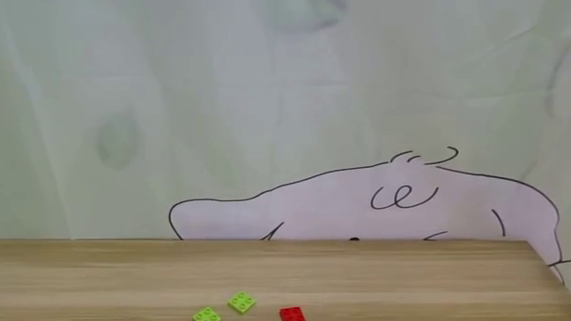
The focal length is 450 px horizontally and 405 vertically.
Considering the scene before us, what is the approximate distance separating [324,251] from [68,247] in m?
0.450

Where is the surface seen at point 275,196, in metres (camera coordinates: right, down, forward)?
(-0.019, 0.069, 0.780)

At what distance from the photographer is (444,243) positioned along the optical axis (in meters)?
0.875

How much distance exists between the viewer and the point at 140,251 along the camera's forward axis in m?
0.747

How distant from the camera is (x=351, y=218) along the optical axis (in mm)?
832

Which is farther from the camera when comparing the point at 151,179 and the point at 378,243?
the point at 378,243

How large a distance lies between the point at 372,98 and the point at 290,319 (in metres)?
0.384

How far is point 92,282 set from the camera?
672 mm

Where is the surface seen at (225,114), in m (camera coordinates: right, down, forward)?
(-0.091, -0.078, 0.679)

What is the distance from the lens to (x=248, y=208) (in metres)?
0.786

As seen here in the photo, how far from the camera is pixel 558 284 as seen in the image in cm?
82.4

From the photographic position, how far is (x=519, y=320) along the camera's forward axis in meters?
0.744

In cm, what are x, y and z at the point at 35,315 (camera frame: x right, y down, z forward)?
(-36.4, 25.1, 60.7)

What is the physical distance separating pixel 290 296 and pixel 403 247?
25.7 cm

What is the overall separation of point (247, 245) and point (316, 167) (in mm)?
202

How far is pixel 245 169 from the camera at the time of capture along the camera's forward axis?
0.739 meters

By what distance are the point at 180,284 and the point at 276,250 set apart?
189mm

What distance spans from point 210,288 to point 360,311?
23.6 cm

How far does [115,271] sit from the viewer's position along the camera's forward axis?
27.60 inches
